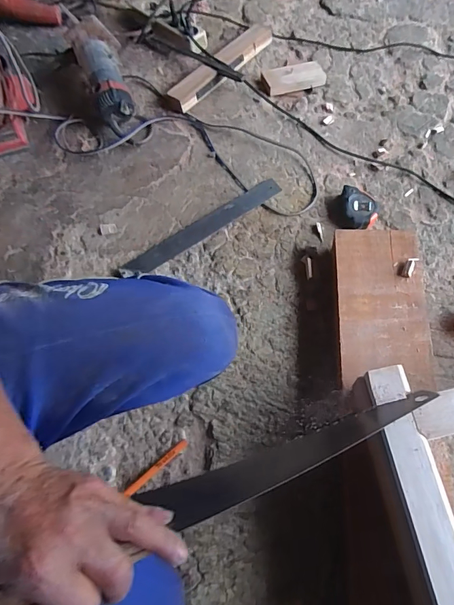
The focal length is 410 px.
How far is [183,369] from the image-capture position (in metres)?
0.47

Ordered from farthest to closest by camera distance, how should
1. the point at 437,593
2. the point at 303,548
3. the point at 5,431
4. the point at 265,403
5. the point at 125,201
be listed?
the point at 125,201, the point at 265,403, the point at 303,548, the point at 437,593, the point at 5,431

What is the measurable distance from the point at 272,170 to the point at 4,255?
0.54 meters

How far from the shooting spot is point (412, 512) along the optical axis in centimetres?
43.1

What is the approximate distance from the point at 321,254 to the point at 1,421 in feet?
1.90

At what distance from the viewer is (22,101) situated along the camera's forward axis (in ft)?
3.03

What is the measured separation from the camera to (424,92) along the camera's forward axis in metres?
0.90

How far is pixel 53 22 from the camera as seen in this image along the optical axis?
104.5 cm

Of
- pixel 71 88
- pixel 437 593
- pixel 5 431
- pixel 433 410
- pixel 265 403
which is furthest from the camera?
pixel 71 88

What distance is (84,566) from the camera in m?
0.31

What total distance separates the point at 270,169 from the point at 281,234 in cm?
15.8

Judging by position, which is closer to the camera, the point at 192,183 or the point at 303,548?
the point at 303,548

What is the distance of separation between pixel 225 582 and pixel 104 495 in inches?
14.00

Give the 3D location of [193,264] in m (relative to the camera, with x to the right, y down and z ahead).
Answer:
(-0.053, -0.073, 0.797)

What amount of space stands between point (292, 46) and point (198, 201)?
0.52m

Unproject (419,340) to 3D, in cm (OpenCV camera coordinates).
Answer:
(31.9, 6.2, 61.8)

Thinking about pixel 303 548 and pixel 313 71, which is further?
pixel 313 71

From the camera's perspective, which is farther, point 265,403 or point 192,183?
point 192,183

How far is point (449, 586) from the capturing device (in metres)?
0.40

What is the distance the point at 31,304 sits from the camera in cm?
48.0

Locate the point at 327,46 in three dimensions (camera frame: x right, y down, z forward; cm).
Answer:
(26.4, -64.9, 99.1)

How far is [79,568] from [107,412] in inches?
7.74

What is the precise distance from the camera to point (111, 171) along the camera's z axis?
2.928 ft
